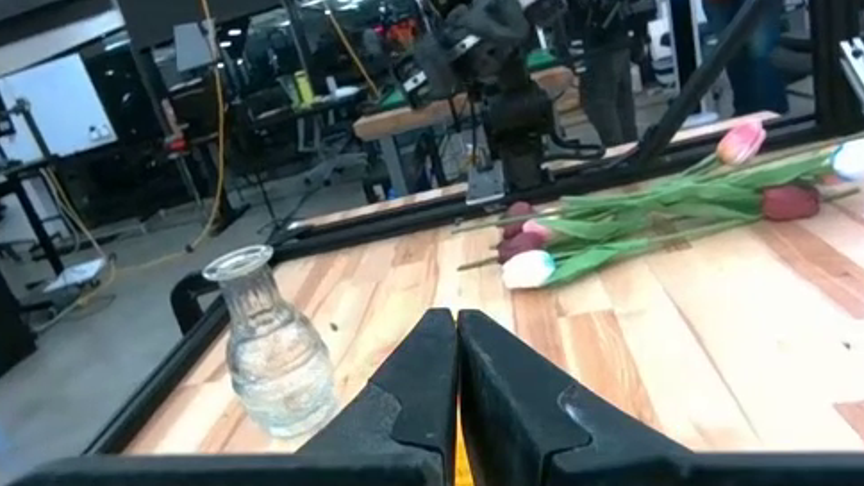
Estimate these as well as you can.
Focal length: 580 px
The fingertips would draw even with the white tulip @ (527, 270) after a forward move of 0.385 metres.
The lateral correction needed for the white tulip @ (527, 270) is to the right.
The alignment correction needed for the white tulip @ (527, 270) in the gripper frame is 0.103 metres right and 0.150 metres down.
